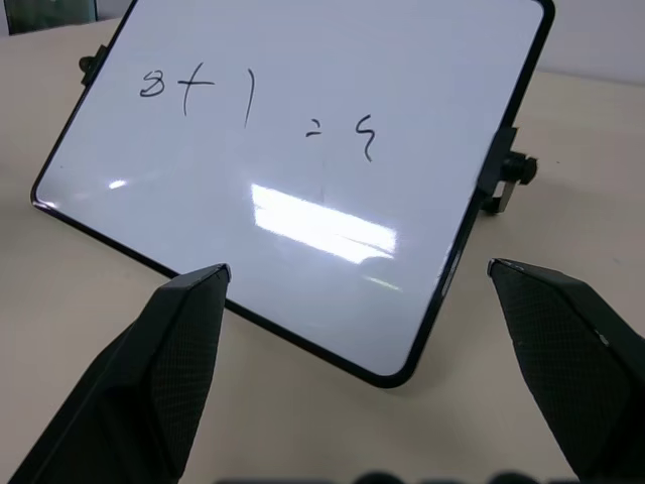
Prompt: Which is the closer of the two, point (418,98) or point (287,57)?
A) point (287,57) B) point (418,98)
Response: B)

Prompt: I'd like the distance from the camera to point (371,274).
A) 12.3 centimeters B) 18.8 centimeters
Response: B)

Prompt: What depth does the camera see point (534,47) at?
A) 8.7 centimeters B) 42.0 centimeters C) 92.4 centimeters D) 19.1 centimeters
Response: D)

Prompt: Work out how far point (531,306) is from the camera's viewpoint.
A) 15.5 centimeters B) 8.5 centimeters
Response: B)

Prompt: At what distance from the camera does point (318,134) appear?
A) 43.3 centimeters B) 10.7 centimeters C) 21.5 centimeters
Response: C)

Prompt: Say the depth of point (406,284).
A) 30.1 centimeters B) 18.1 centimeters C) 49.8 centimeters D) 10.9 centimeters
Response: B)

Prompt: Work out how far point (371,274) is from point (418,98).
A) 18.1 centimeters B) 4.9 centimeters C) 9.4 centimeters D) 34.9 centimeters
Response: C)

